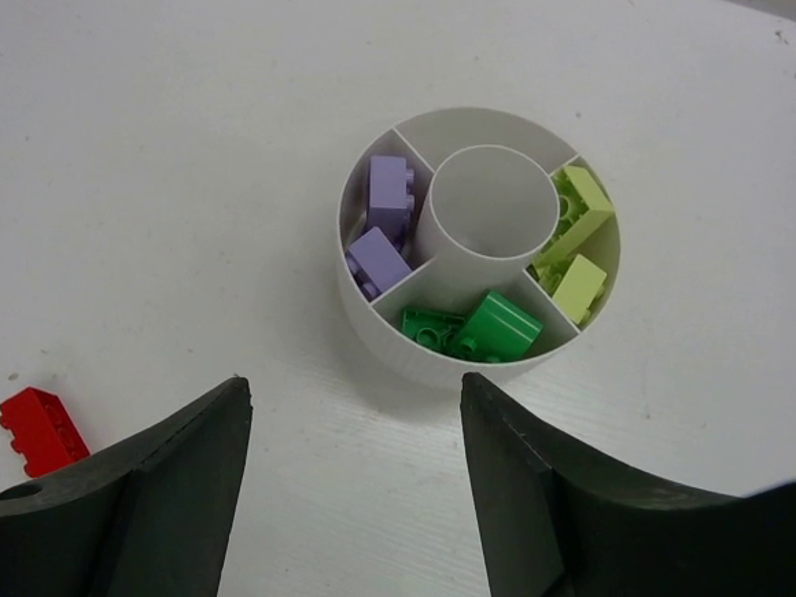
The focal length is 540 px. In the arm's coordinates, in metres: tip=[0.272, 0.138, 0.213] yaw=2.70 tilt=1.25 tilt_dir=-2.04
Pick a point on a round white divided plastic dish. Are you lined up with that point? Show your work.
Round white divided plastic dish: pixel (379, 343)
Going straight down, the gripper lands at: (348, 466)
Offset right in the image ≈ 0.015 m
Offset up in the image ≈ 0.053 m
Image right, in the arm's axes = (cos(yaw), sin(yaw)) = (cos(2.70), sin(2.70)) = (-0.904, 0.427)
Image up, in the arm's axes = (-sin(yaw), cos(yaw)) = (-0.427, -0.904)
Move = offset right × image right + offset up × image up = 0.015 × (-0.904, 0.427) + 0.053 × (-0.427, -0.904) = (-0.036, -0.042) m
Goal = tip + move = (0.272, 0.138) + (-0.036, -0.042) = (0.236, 0.096) m
Distance to move = √((-0.036)² + (-0.042)²) = 0.055 m
Lined up (within 0.02 m)? 0.055 ≥ 0.02, so no
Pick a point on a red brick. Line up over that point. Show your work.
Red brick: pixel (43, 430)
Going straight down, the gripper lands at: (348, 466)
Offset right in the image ≈ -0.167 m
Offset up in the image ≈ 0.015 m
Image right, in the arm's axes = (cos(yaw), sin(yaw)) = (cos(2.70), sin(2.70)) = (-0.904, 0.427)
Image up, in the arm's axes = (-sin(yaw), cos(yaw)) = (-0.427, -0.904)
Move = offset right × image right + offset up × image up = -0.167 × (-0.904, 0.427) + 0.015 × (-0.427, -0.904) = (0.145, -0.085) m
Goal = tip + move = (0.272, 0.138) + (0.145, -0.085) = (0.417, 0.053) m
Distance to move = √(0.145² + (-0.085)²) = 0.168 m
Lined up to begin with (within 0.02 m)? 0.168 ≥ 0.02, so no
